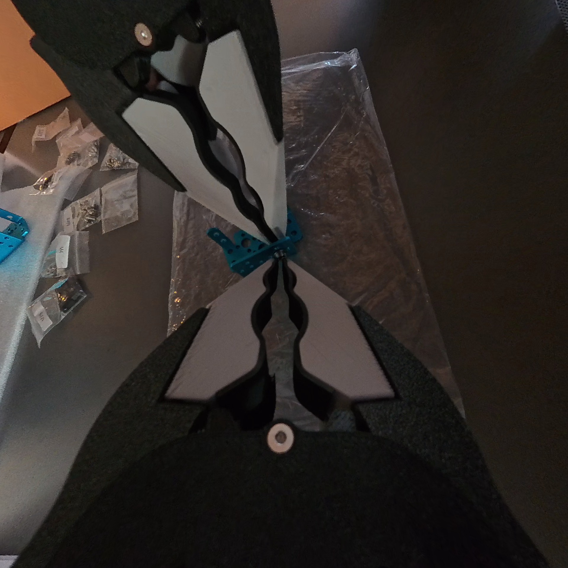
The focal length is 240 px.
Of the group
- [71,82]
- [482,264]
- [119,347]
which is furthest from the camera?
[119,347]

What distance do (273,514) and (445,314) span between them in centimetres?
13.3

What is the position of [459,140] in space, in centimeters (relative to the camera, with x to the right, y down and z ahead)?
(11.7, -9.6, 15.8)

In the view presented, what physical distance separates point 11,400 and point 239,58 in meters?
0.30

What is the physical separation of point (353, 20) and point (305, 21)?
0.05m

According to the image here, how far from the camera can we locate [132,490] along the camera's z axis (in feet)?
0.14

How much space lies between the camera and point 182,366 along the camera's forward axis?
71 mm

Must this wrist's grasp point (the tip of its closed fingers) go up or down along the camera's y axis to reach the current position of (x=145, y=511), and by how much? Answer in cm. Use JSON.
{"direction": "down", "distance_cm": 5.4}

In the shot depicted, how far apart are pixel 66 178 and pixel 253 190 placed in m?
0.25

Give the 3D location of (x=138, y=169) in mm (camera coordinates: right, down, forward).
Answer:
(-143, -112, 234)

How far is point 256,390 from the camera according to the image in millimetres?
72

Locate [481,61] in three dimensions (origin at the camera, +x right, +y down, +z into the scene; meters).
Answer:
(0.140, -0.158, 0.169)

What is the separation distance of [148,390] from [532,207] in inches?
8.15

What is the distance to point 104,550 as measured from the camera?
0.04 metres

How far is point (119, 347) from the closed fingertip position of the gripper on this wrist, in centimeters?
14.6

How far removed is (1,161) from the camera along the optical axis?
29.4cm

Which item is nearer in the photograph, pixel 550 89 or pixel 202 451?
pixel 202 451

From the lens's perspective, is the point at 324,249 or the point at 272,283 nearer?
the point at 272,283

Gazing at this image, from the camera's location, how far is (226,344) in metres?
0.08

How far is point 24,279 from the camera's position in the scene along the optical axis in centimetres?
22.8

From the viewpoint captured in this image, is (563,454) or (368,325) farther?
(563,454)

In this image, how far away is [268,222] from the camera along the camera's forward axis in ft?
0.47

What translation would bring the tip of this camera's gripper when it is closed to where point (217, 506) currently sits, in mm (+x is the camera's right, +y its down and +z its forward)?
(-12, 54, -110)

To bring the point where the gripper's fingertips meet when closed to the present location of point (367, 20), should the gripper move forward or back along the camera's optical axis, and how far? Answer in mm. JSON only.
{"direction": "forward", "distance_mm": 55}

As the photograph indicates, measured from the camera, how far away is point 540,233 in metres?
0.13

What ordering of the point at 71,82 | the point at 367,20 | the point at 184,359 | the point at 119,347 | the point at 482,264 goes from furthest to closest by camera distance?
the point at 367,20
the point at 119,347
the point at 482,264
the point at 71,82
the point at 184,359

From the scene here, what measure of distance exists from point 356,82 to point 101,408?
0.32 metres
